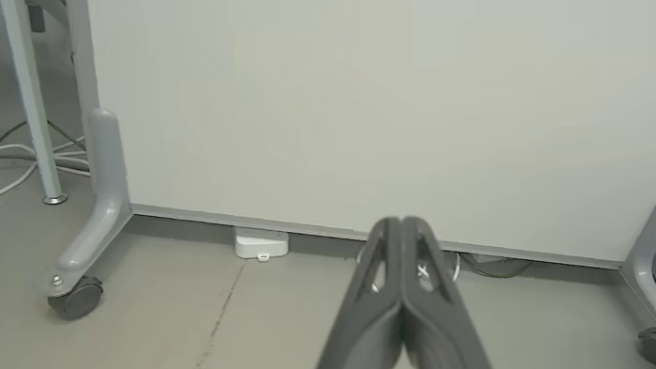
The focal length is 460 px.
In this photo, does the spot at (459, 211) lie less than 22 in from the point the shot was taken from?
no

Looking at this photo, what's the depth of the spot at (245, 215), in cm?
83.3 cm

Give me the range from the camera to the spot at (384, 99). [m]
0.700 m

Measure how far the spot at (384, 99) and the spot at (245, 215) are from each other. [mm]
319 mm

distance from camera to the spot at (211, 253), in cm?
85.9 cm

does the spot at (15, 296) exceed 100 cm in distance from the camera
no

